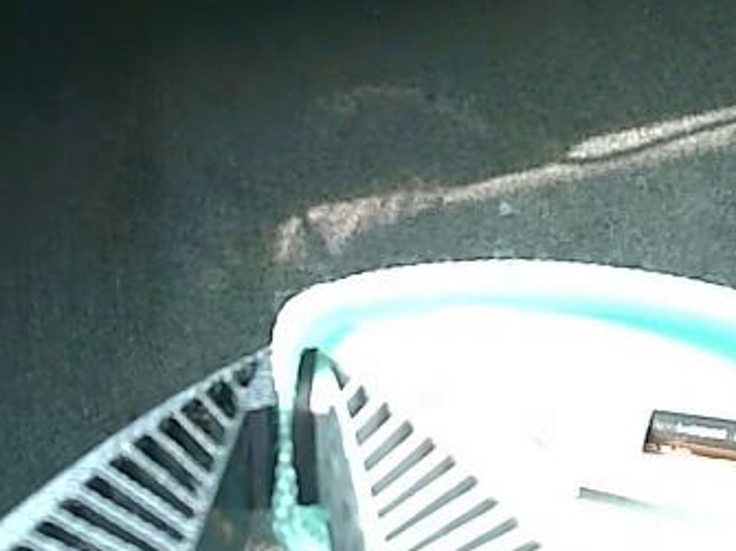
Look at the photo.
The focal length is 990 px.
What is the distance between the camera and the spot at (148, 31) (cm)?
35 centimeters
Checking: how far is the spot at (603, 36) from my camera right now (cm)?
32 centimeters
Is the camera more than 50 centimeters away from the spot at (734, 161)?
no
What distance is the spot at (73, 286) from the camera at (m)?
0.34 meters
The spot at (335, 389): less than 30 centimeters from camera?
yes
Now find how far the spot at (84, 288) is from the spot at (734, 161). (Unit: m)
0.22 meters
